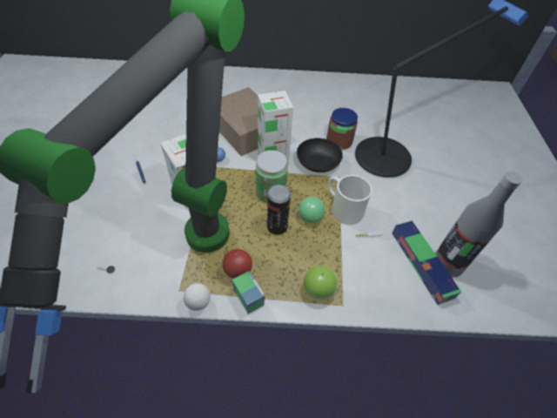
Operator: Estimate depth: the ball @ column 197, row 297.
a) 43.0cm
b) 139.4cm
c) 77.5cm
Robot: c
Operator: Say the depth of the box @ column 274, row 123.
a) 19.6cm
b) 96.1cm
c) 33.3cm
d) 56.6cm
Robot: b
Operator: Where along the depth axis is the mug @ column 352, row 190, counting from the camera?
a) 98.8cm
b) 61.2cm
c) 37.9cm
Robot: a
Operator: Say whether point column 7, row 222 is located less than 40cm from the camera that shot this.
a) Yes
b) No
Robot: b
Operator: What's the spatial distance between the box @ column 274, row 123 and the mug @ column 352, row 190?
a) 26.4cm
b) 12.2cm
Robot: a
Operator: How far back from the lens is point column 213, row 126?
a) 69.7cm
b) 129.0cm
Robot: a
Operator: What is the depth value of point column 445, row 349?
a) 147.1cm
b) 99.7cm
Robot: a
